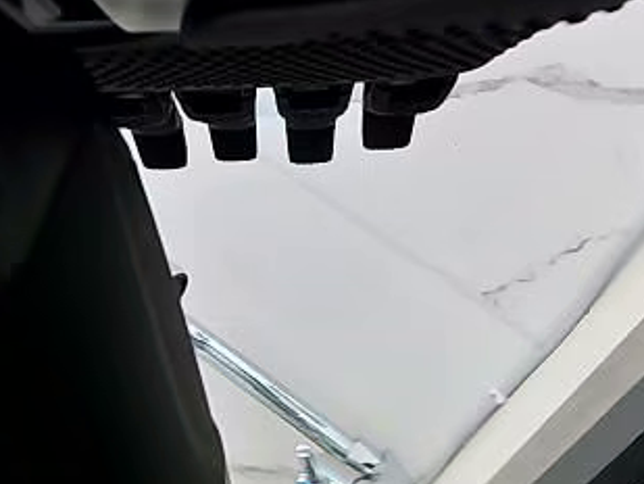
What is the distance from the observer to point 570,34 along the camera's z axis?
44.8 cm

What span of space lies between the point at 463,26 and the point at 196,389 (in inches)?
1.90

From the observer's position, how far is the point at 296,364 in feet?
1.842

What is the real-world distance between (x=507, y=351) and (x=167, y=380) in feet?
1.595

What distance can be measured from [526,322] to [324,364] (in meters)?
0.172

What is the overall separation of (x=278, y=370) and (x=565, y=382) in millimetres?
238

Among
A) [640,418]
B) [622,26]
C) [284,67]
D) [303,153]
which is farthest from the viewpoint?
[622,26]

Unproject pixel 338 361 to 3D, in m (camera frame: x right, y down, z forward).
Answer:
(0.014, 0.105, 0.551)

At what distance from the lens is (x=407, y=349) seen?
0.533 m

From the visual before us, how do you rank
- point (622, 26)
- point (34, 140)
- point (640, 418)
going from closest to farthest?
point (34, 140) → point (640, 418) → point (622, 26)

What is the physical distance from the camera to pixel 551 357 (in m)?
0.504

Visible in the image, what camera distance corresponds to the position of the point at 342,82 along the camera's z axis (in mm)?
82

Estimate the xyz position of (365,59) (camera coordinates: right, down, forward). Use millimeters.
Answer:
(5, -21, 72)

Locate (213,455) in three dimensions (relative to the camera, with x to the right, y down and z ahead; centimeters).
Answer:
(-1.2, 2.5, 7.2)

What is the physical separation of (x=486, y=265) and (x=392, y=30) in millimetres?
457

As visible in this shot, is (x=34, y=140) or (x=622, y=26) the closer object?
(x=34, y=140)

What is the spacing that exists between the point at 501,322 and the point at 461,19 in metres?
0.474

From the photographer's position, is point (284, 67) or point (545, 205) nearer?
point (284, 67)

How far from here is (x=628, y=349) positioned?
1.406ft

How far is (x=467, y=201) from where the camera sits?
49.2 cm

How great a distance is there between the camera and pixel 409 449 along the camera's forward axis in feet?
1.818

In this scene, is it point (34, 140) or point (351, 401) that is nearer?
point (34, 140)

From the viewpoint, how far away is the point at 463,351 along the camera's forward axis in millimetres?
522
